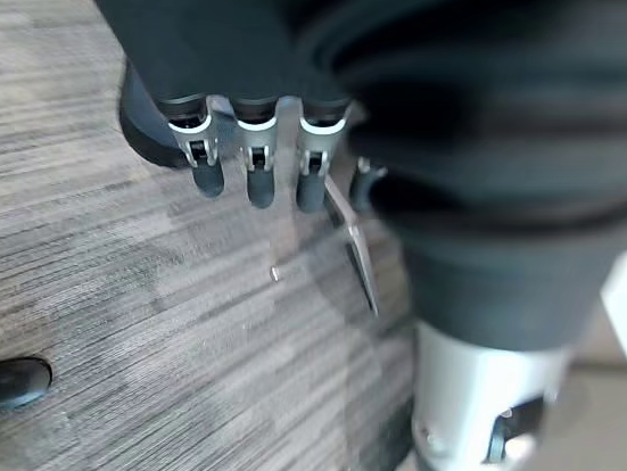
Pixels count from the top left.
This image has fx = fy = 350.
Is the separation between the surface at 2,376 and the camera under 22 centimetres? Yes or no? No.
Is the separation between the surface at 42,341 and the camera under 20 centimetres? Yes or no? No.
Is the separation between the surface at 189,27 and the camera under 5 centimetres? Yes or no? No.
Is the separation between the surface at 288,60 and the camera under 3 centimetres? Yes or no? No.
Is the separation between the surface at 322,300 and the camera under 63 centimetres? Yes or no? No.
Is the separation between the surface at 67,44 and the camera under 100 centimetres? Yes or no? Yes.
